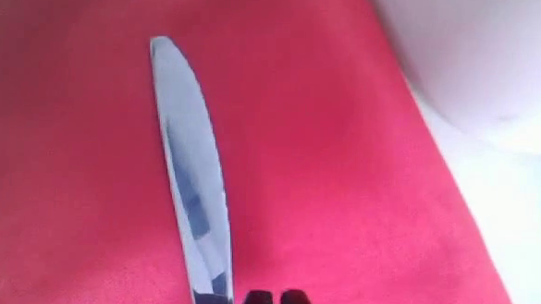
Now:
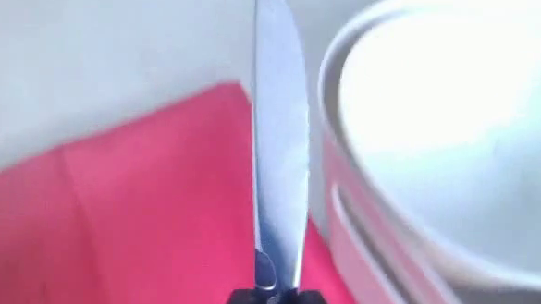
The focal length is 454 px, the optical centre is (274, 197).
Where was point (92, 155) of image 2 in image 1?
out of view
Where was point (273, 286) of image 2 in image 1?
moved
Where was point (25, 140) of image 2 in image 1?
out of view
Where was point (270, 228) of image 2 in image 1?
moved
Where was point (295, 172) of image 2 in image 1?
moved
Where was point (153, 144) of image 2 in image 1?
out of view
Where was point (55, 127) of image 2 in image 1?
out of view
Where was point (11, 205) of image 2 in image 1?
out of view
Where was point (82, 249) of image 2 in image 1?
out of view
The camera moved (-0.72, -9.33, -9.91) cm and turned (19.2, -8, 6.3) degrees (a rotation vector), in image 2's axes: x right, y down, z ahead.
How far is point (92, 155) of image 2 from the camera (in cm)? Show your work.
Same point in image 1: out of view, so can't triangulate
Depth ~ 34.8 cm
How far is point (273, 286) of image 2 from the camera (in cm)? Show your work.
Same point in image 1: it moved, so can't triangulate
Depth ~ 10.2 cm
